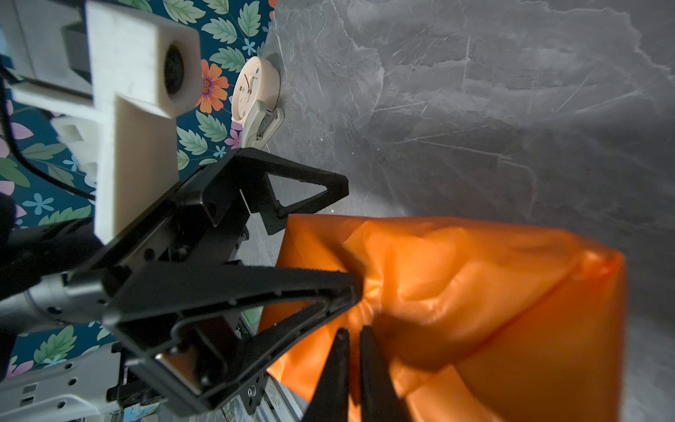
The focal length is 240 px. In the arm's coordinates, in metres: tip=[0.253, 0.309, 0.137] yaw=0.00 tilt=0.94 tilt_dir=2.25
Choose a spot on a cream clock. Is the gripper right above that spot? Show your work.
Cream clock: pixel (258, 82)
Going straight down, the gripper lands at: (366, 334)
Gap right in the picture: about -0.289 m
Gap up in the picture: about 0.313 m
Picture right, in the arm's axes = (cos(yaw), sin(yaw)) = (cos(0.00), sin(0.00)) = (1.000, 0.000)
Picture up, in the arm's axes = (-sin(yaw), cos(yaw)) = (0.000, 1.000)
Move = gap right * picture right + gap up * picture up = -0.289 * (1.000, 0.000) + 0.313 * (0.000, 1.000) = (-0.289, 0.313) m
New position = tip + move = (0.253, 0.309) + (-0.289, 0.313) = (-0.036, 0.622) m
Length of the move = sqrt((-0.289)^2 + 0.313^2) = 0.426 m
Lined up (within 0.02 m)? 0.426 >= 0.02, so no
